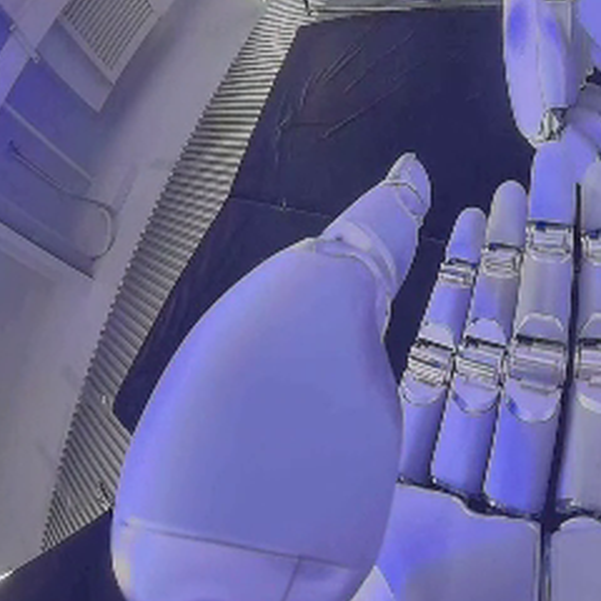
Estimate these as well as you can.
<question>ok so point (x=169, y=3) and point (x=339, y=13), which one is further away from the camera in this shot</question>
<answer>point (x=169, y=3)</answer>
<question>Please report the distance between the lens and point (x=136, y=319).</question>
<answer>around 4.3 feet</answer>
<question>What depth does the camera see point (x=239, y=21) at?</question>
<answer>around 5.3 feet</answer>
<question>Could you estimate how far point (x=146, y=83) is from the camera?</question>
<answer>around 5.6 feet</answer>
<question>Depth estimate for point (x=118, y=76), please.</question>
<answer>around 5.5 feet</answer>
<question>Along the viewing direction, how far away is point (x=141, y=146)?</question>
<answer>around 5.5 feet</answer>
